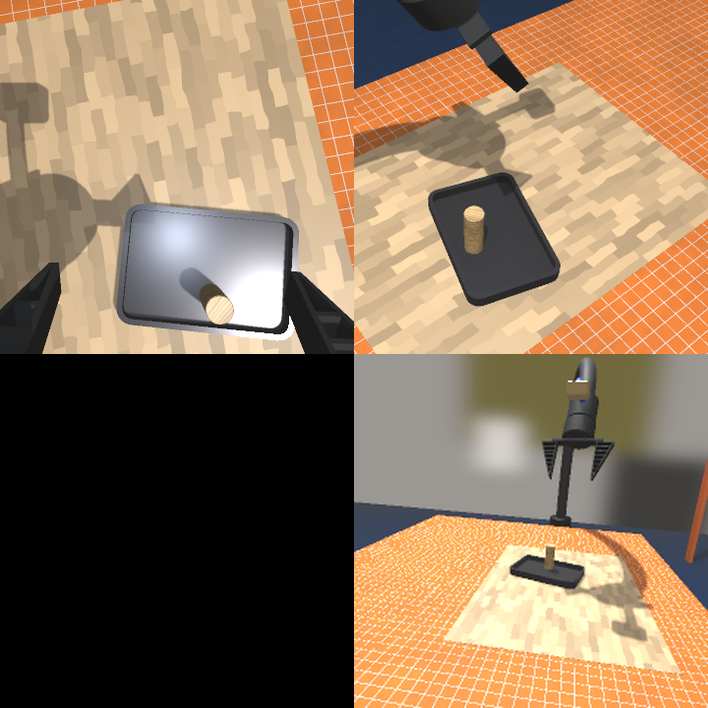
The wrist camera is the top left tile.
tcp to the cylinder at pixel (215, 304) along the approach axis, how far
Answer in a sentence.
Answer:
Looking down the gripper's axis, the fingertips are behind the cylinder at pixel (215, 304) by 114 millimetres.
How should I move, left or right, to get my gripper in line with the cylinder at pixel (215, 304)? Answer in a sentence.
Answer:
With respect to the fingers, the cylinder at pixel (215, 304) is located on the right.
